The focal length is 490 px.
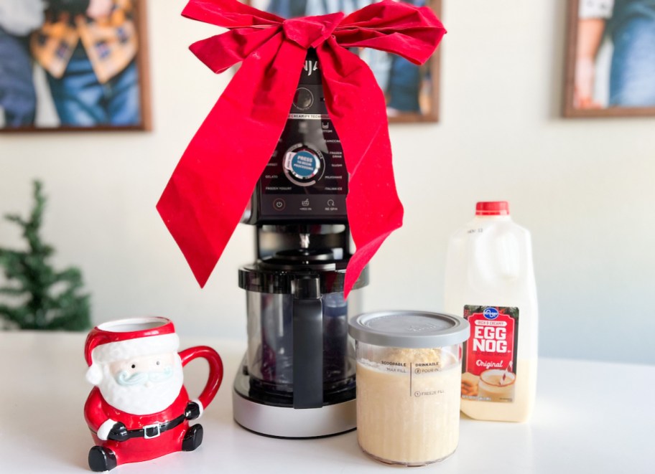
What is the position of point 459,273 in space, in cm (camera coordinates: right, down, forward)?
(16, 5, 61)

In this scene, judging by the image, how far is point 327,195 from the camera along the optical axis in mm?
554

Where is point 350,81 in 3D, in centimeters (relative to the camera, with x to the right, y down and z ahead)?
(3, -17, 52)

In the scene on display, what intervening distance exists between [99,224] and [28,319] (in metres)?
0.32

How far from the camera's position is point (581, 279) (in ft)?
3.97

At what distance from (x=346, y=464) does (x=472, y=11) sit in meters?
1.10

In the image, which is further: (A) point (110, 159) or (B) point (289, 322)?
(A) point (110, 159)

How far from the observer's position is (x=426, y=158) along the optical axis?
125 cm

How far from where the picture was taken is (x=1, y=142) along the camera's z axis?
4.82 ft

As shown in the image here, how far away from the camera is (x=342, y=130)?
1.62ft

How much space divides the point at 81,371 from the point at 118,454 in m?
0.38

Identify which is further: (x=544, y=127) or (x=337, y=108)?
(x=544, y=127)

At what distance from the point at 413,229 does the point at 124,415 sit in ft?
3.02

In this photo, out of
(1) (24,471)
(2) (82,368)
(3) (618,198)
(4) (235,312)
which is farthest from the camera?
(4) (235,312)

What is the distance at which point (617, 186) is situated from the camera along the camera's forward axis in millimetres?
1177

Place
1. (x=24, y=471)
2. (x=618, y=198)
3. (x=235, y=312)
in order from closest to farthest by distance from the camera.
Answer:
1. (x=24, y=471)
2. (x=618, y=198)
3. (x=235, y=312)

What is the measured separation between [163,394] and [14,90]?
1.31 metres

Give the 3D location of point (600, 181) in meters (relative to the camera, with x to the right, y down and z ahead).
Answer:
(0.66, -0.13, 1.18)

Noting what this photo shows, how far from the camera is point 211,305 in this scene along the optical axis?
4.61ft

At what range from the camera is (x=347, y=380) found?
0.61 m

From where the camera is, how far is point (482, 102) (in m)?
1.22

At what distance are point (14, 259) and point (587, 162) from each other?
4.93 ft

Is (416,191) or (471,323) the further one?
(416,191)
